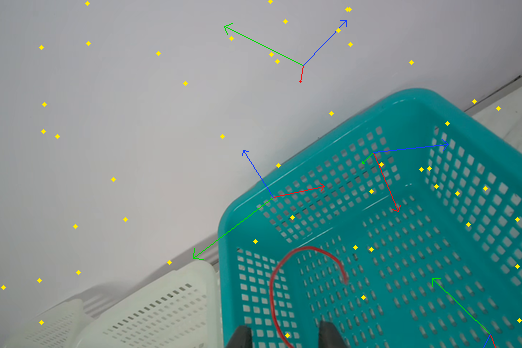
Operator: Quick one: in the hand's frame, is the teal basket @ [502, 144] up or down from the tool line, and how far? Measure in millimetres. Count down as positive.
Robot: -40
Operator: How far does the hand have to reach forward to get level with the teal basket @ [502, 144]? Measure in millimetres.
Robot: 108
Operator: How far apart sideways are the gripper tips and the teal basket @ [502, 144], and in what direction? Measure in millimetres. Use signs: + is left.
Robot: -160
